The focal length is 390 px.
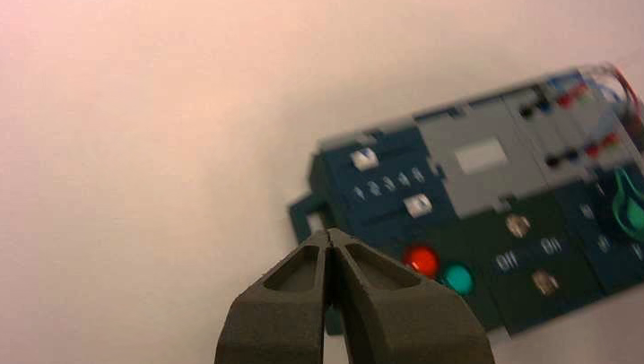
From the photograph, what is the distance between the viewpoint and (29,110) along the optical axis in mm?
448

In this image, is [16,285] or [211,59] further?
[211,59]

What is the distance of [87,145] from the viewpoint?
442mm

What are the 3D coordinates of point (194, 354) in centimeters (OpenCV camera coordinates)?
(-12.8, 17.5, 38.7)

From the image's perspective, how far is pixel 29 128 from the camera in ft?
1.448

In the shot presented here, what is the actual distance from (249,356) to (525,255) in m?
0.356

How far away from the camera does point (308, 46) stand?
51.0 centimetres

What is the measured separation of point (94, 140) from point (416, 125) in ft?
1.204

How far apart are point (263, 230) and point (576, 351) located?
356 millimetres

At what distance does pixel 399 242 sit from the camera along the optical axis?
355 mm

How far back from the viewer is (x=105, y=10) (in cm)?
50.0

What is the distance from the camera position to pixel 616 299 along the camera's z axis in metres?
0.445

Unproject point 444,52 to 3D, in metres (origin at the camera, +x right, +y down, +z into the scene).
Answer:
(0.164, -0.173, 0.527)

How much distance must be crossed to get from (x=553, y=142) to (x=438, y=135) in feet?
0.389

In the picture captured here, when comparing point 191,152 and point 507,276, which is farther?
point 191,152

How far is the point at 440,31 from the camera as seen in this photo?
538 millimetres
